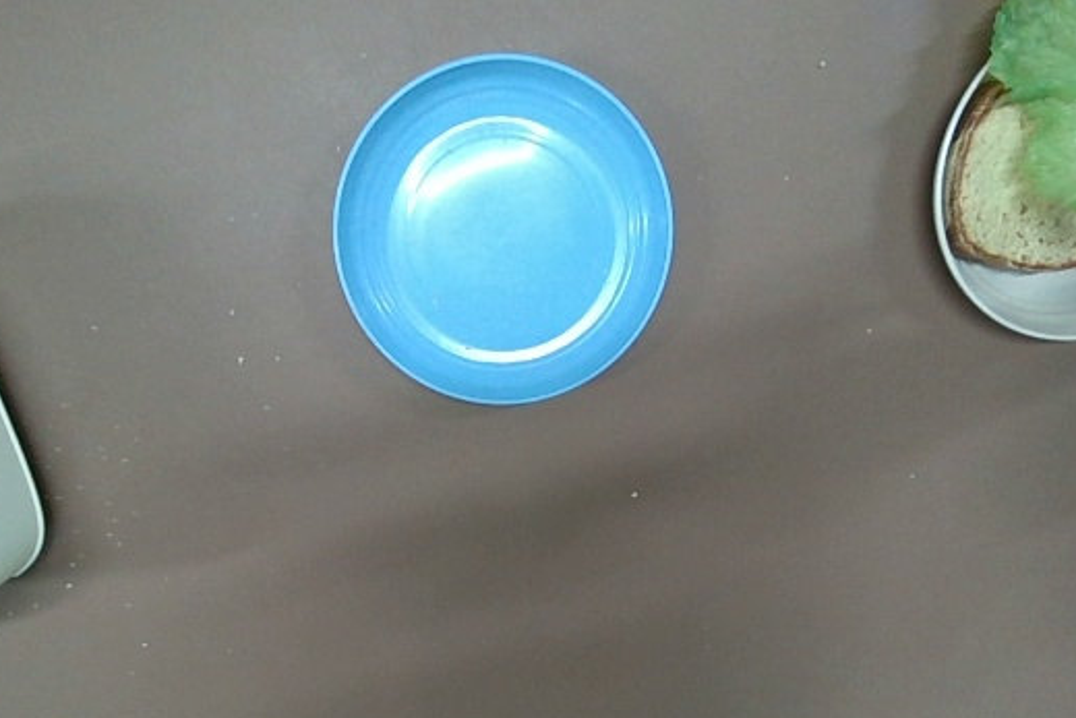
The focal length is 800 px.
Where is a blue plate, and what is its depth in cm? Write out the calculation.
Pixel: (503, 205)
Opposite edges: (502, 54), (502, 402)
Size in the image = 402 − 54 = 348 px
True size ≈ 19.9 cm
Depth = focal length × true size ÷ size in the image = 800 × 19.9 ÷ 348 = 45.7 cm
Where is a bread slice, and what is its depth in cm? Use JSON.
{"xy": [1004, 226], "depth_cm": 47.8}
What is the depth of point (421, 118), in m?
0.46
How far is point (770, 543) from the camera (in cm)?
55.4
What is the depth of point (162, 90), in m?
0.46
